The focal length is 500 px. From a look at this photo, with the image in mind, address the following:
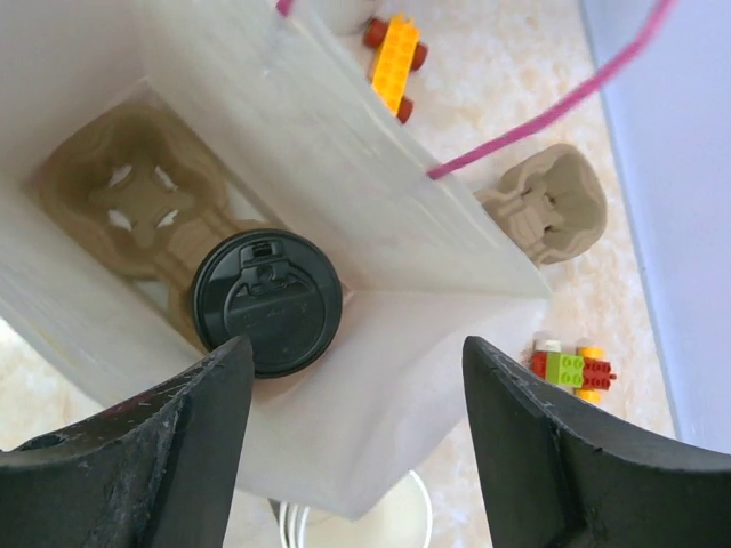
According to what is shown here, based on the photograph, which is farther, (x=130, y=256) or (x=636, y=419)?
(x=636, y=419)

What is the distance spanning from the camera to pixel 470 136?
53.4cm

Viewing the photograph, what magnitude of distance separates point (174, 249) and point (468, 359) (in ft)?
0.93

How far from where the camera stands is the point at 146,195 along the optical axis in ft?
1.19

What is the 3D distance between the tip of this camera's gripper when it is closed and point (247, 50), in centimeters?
16.2

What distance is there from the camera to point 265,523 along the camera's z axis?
1.335ft

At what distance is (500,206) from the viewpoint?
1.500 ft

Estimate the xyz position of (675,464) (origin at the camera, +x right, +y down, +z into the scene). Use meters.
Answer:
(0.039, 0.024, 0.060)

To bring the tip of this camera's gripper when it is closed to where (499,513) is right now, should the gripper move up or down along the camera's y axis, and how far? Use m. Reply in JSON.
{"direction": "down", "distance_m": 0.032}

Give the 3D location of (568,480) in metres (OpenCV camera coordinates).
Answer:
(0.030, 0.031, 0.072)

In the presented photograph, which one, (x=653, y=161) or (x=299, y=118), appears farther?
(x=653, y=161)

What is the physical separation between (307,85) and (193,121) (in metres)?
0.15

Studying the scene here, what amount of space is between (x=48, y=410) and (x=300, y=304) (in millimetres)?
212

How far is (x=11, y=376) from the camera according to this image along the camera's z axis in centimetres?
34.7

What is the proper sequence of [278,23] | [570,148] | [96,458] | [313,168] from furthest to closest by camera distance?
[570,148] > [313,168] > [278,23] > [96,458]

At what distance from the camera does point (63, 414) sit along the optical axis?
357 millimetres

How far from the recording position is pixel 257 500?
0.41 m

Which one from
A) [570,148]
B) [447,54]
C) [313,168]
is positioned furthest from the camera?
[447,54]

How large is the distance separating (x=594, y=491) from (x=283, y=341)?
24.1cm

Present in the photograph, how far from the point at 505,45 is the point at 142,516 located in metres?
0.61

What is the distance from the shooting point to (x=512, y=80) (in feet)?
1.86

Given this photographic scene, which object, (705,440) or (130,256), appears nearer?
(130,256)

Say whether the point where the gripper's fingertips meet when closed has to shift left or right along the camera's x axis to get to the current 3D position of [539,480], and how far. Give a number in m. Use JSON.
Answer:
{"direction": "right", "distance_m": 0.032}

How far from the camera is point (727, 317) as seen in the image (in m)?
0.57

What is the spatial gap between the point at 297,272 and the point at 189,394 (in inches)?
8.09

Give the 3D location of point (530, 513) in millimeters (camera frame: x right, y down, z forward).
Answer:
(30, 43, 88)

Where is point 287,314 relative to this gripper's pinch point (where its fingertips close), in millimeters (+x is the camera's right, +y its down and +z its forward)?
(-44, 3, 145)
